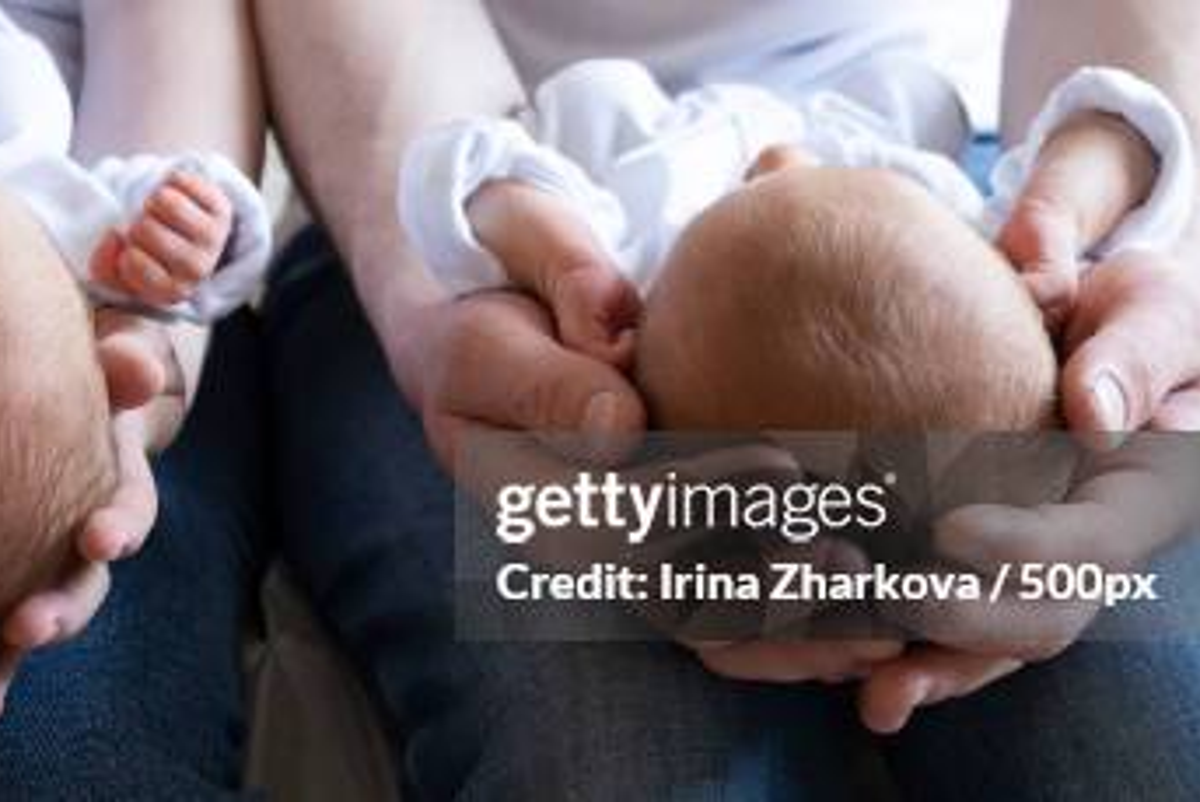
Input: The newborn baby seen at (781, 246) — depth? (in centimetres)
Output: ~70.7 cm
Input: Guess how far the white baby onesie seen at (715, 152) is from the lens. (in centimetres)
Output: ~83.8 cm
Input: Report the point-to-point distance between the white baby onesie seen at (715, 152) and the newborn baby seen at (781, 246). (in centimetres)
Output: ~13.5 cm
